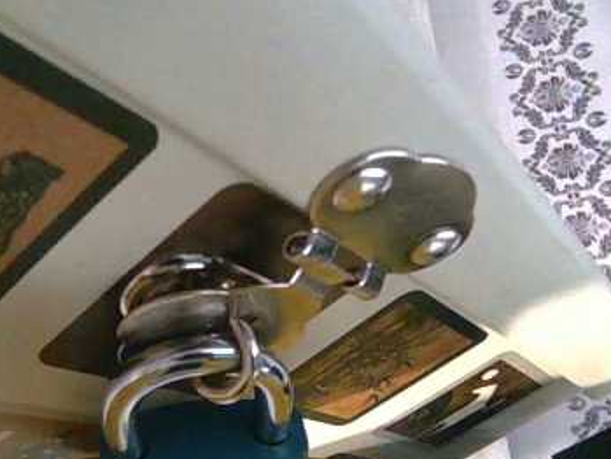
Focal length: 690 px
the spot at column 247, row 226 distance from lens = 6.5 cm
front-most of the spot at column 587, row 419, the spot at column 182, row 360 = the spot at column 182, row 360
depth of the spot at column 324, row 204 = 6.6 cm
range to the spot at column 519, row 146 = 65.1 cm
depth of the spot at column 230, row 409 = 8.3 cm
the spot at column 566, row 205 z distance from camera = 63.6 cm
